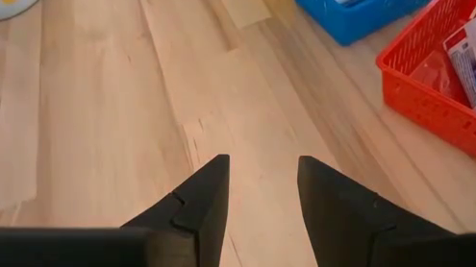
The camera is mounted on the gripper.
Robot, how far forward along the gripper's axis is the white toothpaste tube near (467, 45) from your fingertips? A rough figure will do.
0.17m from the fingertips.

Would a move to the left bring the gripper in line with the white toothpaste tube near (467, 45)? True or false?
False

